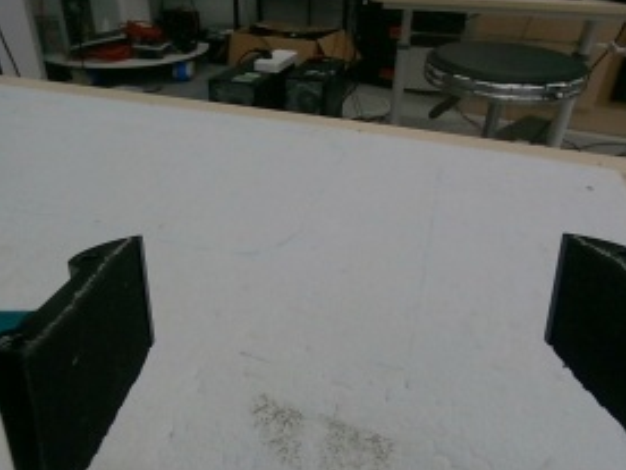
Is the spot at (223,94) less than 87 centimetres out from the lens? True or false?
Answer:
false
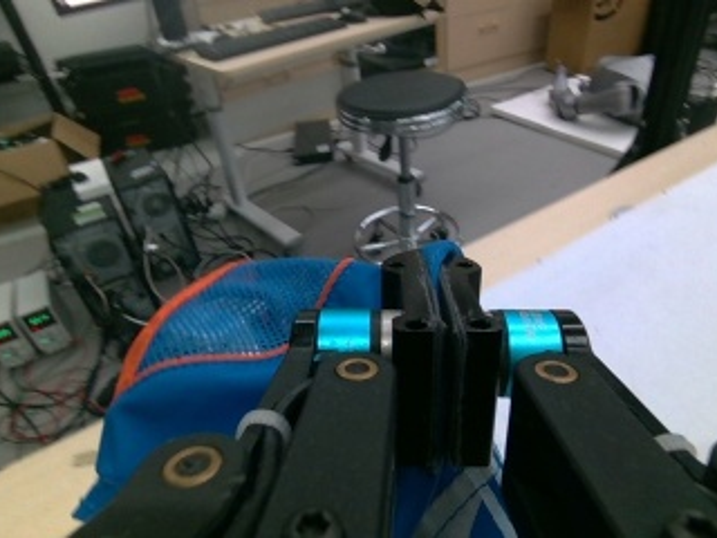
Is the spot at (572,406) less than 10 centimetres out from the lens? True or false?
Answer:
true
